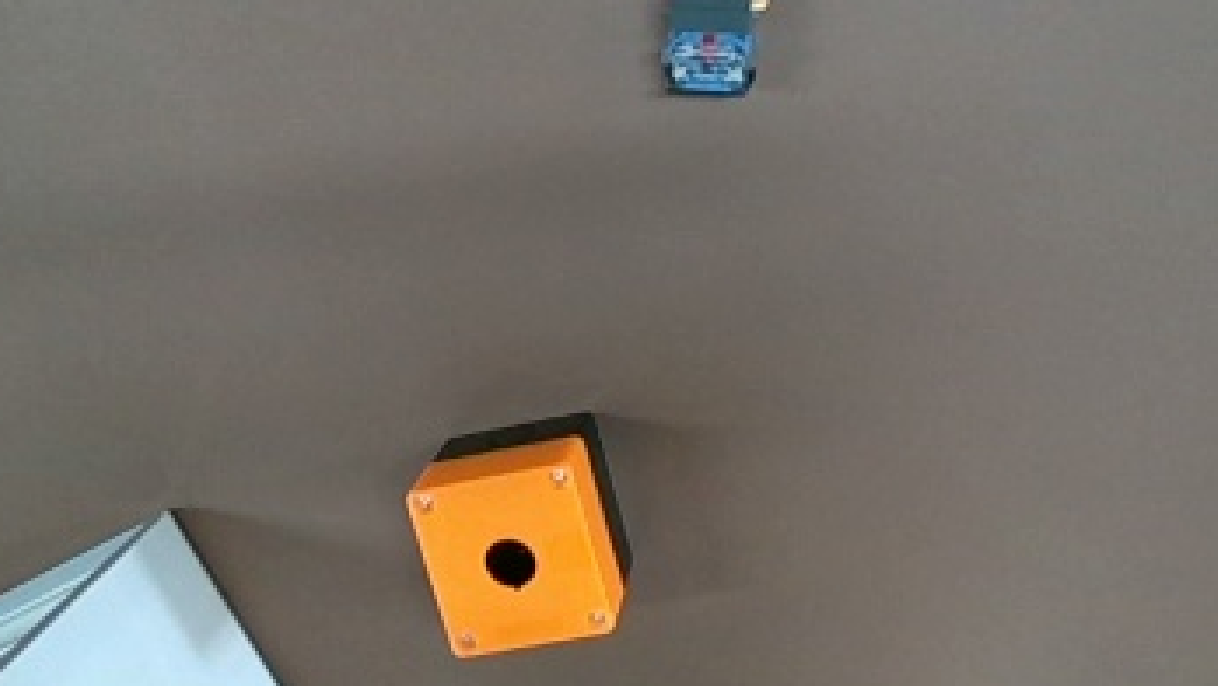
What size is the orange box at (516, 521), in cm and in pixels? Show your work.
Real size ≈ 9.1 cm
Edge pixels: (498, 432), (542, 641)
Size in pixels = √((542 − 498)² + (641 − 432)²) = 214 px
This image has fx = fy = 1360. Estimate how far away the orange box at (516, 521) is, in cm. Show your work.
Depth = focal length × real size / size in pixels = 1360 × 9.1 / 214 = 57.8 cm
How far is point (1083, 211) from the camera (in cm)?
56.1
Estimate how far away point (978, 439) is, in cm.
59.1
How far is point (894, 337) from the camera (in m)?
0.583
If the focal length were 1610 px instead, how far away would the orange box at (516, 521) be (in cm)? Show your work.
Depth = focal length × real size / size in pixels = 1610 × 9.1 / 214 = 68.5 cm
